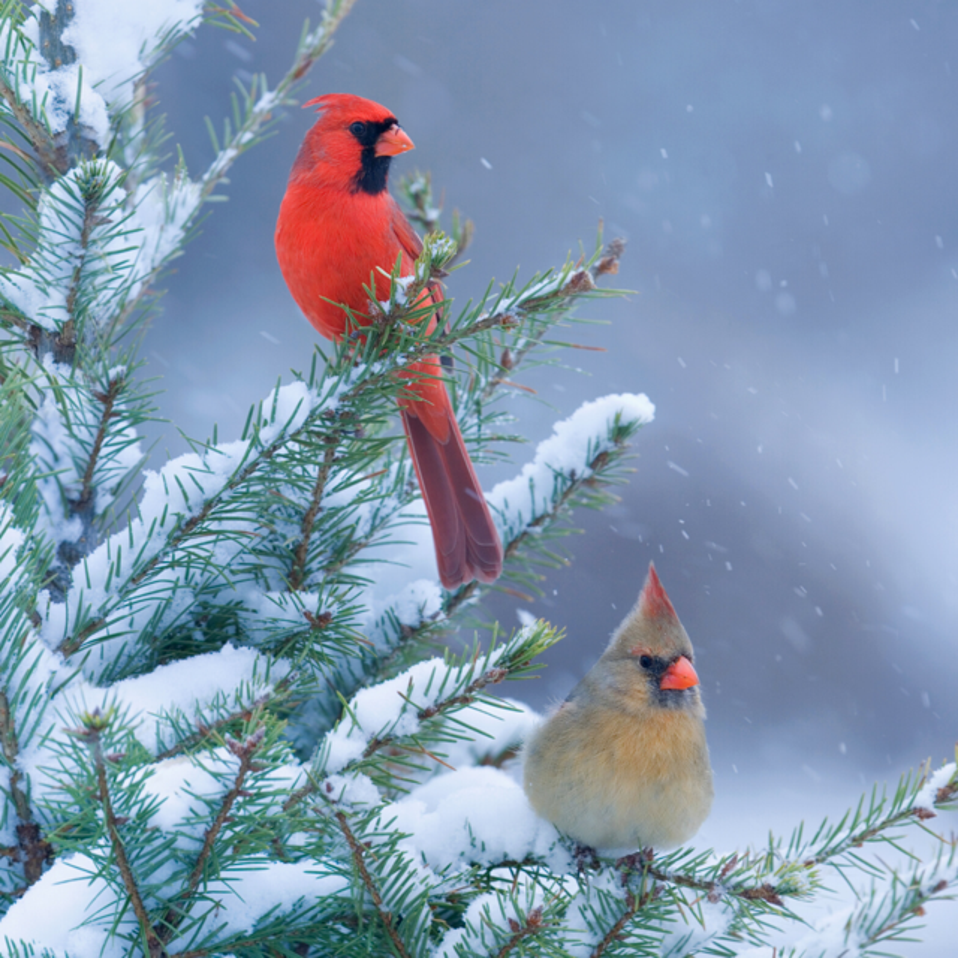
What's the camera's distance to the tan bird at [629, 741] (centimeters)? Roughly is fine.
approximately 63 centimeters

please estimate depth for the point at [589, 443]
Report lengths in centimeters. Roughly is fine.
approximately 64 centimeters

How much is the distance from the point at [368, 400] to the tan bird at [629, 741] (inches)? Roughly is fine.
approximately 8 inches

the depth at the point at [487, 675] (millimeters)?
approximately 489 millimeters

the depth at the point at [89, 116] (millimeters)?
approximately 563 millimeters

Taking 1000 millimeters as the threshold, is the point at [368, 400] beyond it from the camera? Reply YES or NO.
NO

